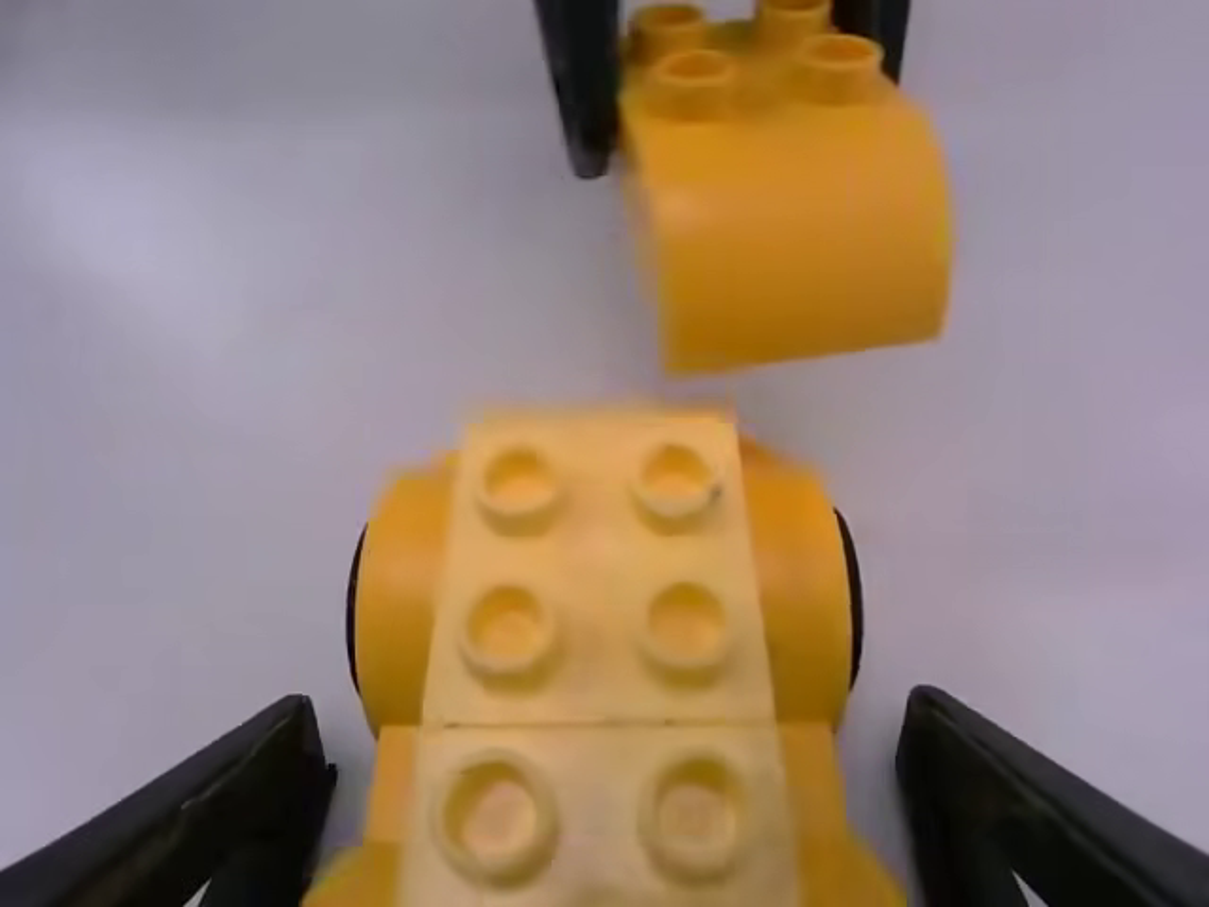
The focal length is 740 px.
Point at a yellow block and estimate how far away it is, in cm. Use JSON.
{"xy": [597, 603], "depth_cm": 7.5}
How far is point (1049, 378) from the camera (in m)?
0.14
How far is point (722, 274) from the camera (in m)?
0.08
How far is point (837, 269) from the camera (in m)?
0.08
